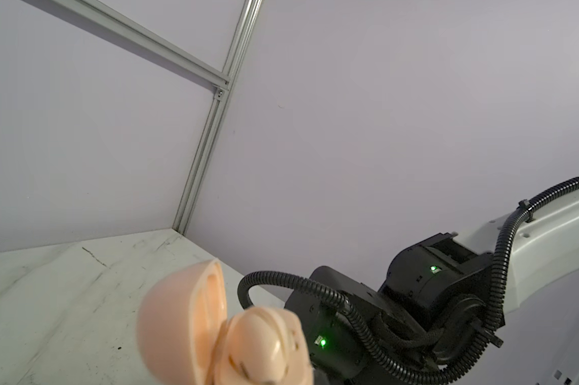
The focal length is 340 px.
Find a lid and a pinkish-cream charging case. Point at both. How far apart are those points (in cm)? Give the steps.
Lid: at (183, 304), depth ≈ 7.6 cm
Pinkish-cream charging case: at (238, 361), depth ≈ 7.3 cm
Gap across the image ≈ 1.6 cm
Depth gap = 7.6 − 7.3 = 0.3 cm
Distance = √(gap across the image² + depth gap²) = √(1.6² + 0.3²) = 1.6 cm
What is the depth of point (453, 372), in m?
0.257
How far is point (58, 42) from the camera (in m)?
0.518
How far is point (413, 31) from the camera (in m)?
0.716
